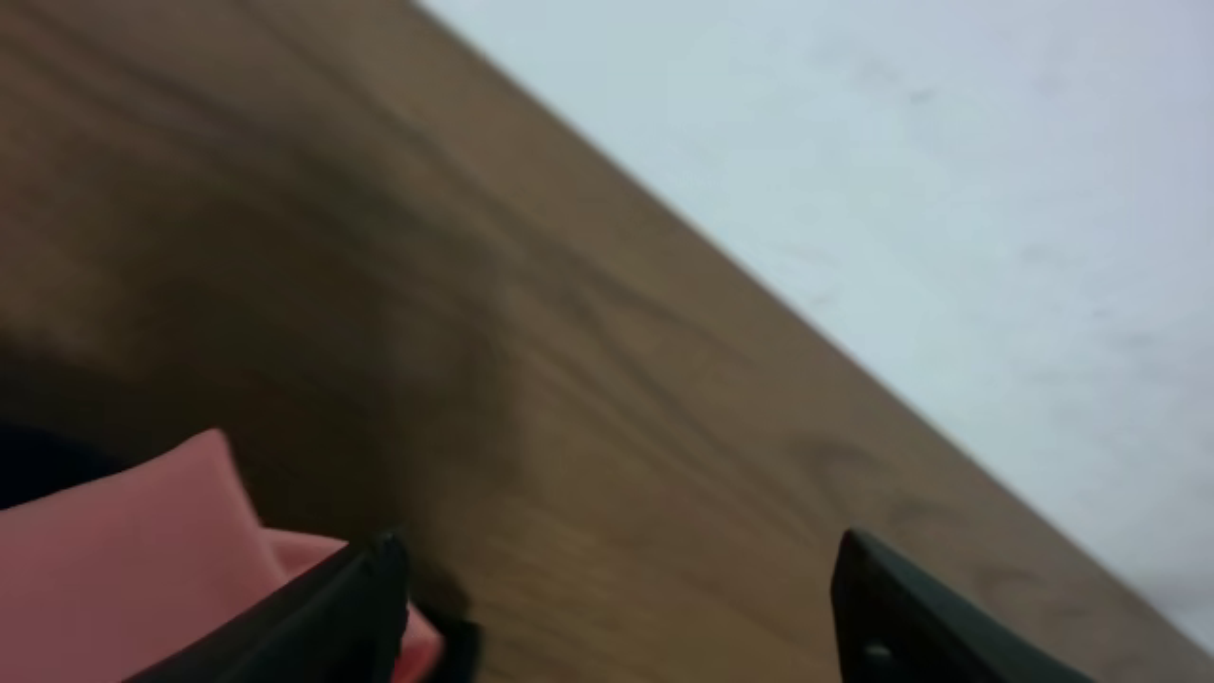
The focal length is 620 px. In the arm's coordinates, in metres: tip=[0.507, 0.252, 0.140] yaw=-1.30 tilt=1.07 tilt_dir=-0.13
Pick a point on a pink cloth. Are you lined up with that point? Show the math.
Pink cloth: pixel (141, 556)
Going straight down, the gripper lands at: (343, 615)
Offset right in the image ≈ -0.059 m
Offset up in the image ≈ 0.010 m
Image right, in the arm's axes = (cos(yaw), sin(yaw)) = (cos(-1.30), sin(-1.30)) = (0.267, -0.964)
Image up, in the arm's axes = (-sin(yaw), cos(yaw)) = (0.964, 0.267)
Move = offset right × image right + offset up × image up = -0.059 × (0.267, -0.964) + 0.010 × (0.964, 0.267) = (-0.006, 0.060) m
Target = tip + move = (0.507, 0.252) + (-0.006, 0.060) = (0.501, 0.312) m
Distance to move = √((-0.006)² + 0.060²) = 0.060 m
Lined up (within 0.02 m)? 0.060 ≥ 0.02, so no
